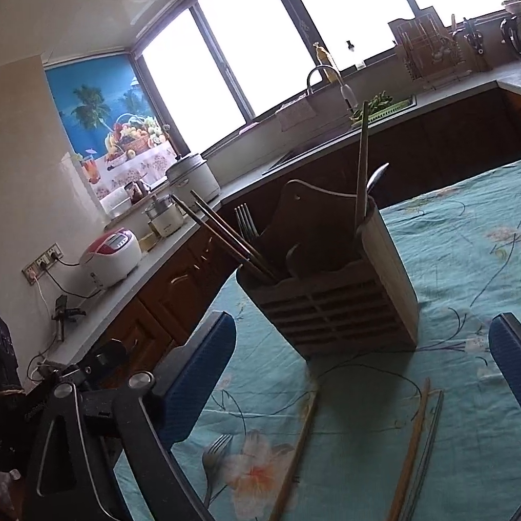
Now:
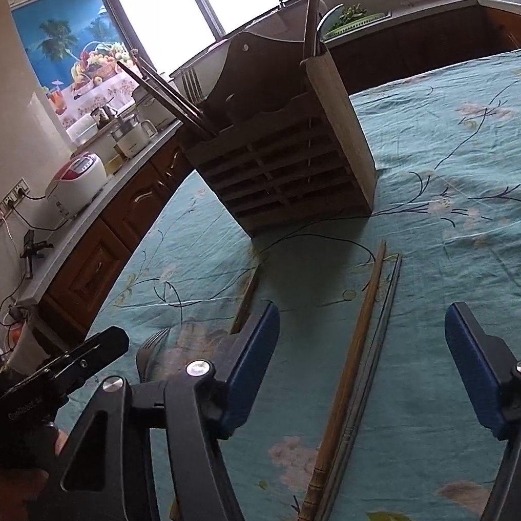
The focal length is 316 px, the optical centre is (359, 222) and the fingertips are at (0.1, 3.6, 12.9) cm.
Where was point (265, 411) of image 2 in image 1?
[332, 511]
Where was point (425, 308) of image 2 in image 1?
[462, 436]
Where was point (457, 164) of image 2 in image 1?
[489, 301]
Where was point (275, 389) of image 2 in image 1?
[339, 495]
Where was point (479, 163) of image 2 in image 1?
[509, 300]
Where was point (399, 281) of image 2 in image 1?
[441, 413]
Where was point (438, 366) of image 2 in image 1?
[470, 479]
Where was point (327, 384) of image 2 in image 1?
[384, 493]
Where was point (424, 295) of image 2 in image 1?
[461, 425]
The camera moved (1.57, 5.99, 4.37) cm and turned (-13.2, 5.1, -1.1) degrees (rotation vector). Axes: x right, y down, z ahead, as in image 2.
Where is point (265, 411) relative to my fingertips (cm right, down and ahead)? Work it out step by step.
Same point in image 1: (332, 511)
Lens distortion: too large to triangulate
Depth ≈ 15.6 cm
Right of the camera ≈ -5.5 cm
Down from the camera ≈ 11.1 cm
Offset = (right, down, depth) - fingertips = (-5.5, 11.1, 15.6) - (0.1, 3.6, 12.9) = (-5.6, 7.5, 2.7) cm
Is that point where the fingertips would close? no
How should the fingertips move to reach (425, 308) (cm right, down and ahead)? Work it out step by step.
Same point in image 1: (462, 436)
Lens distortion: too large to triangulate
Depth ≈ 17.1 cm
Right of the camera ≈ 3.7 cm
Down from the camera ≈ 4.9 cm
Offset = (right, down, depth) - fingertips = (3.7, 4.9, 17.1) - (0.1, 3.6, 12.9) = (3.6, 1.3, 4.2) cm
Is that point where the fingertips would close? no
